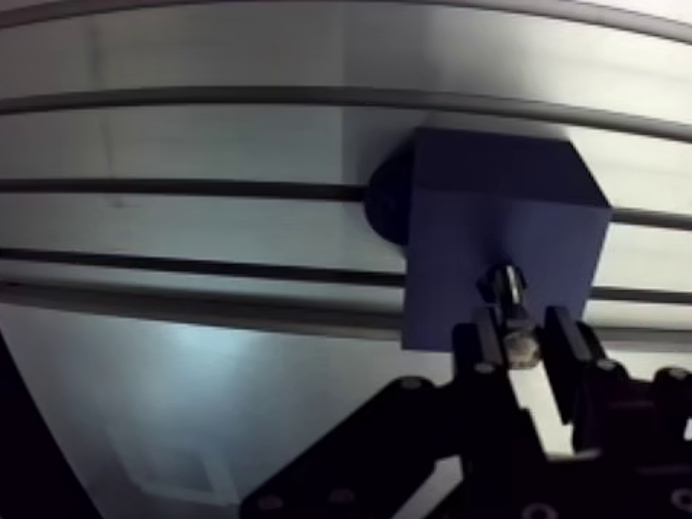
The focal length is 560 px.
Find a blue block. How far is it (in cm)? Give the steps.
Pixel: (456, 244)
Edge pixels: (401, 248), (604, 196)
Size in pixels = √((604 − 401)² + (248 − 196)²) = 210 px
Real size ≈ 8.0 cm
Depth = focal length × real size / size in pixels = 560 × 8.0 / 210 = 21.3 cm
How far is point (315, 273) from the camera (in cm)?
30.3
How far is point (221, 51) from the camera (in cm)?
22.9
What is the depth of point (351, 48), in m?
0.23
